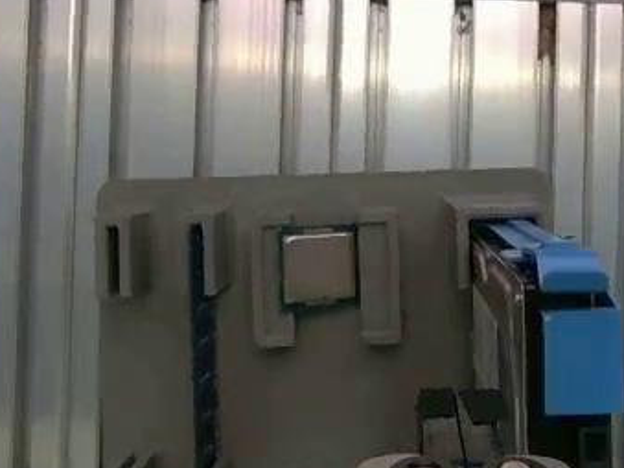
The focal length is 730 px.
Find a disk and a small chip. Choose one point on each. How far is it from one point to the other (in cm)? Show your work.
Disk: pixel (503, 315), depth ≈ 21.6 cm
Small chip: pixel (317, 264), depth ≈ 32.2 cm
Offset across the image ≈ 6.8 cm
Depth offset = 32.2 − 21.6 = 10.6 cm
Total distance = √(offset across the image² + depth offset²) = √(6.8² + 10.6²) = 12.6 cm
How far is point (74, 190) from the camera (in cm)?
34.1
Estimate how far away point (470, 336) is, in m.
0.330
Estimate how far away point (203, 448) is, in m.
0.311
